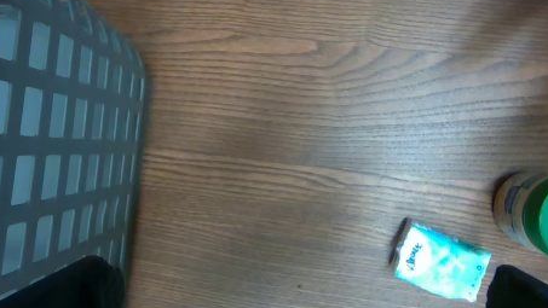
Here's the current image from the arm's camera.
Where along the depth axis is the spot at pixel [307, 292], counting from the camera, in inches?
About 15.1 in.
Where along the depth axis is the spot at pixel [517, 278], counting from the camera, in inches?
About 3.2 in.
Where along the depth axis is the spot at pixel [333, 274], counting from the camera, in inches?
About 14.9 in.
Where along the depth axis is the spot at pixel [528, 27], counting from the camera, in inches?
About 13.8 in.
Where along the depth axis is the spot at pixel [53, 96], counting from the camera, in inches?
About 9.2 in.
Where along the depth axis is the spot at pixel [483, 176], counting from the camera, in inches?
About 14.0 in.
